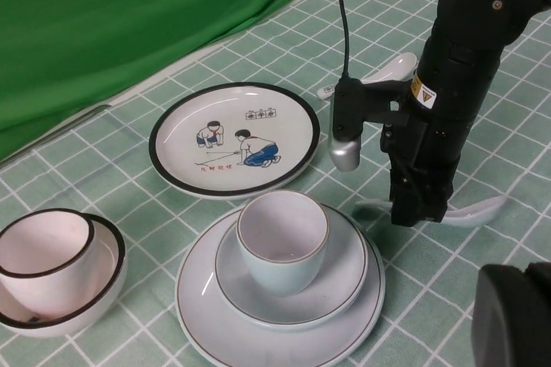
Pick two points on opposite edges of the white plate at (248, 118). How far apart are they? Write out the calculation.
True span ≈ 18.5 cm
Edges: (149, 145), (318, 137)
Span in the image = √((318 - 149)² + (145 - 137)²) = 169 px
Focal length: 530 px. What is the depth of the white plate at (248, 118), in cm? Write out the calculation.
Depth = focal length × true span / span in the image = 530 × 18.5 / 169 = 58.0 cm
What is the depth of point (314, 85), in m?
0.692
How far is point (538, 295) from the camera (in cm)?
9.9
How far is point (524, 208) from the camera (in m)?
0.537
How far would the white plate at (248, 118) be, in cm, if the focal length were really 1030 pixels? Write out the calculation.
Depth = focal length × true span / span in the image = 1030 × 18.5 / 169 = 112.8 cm
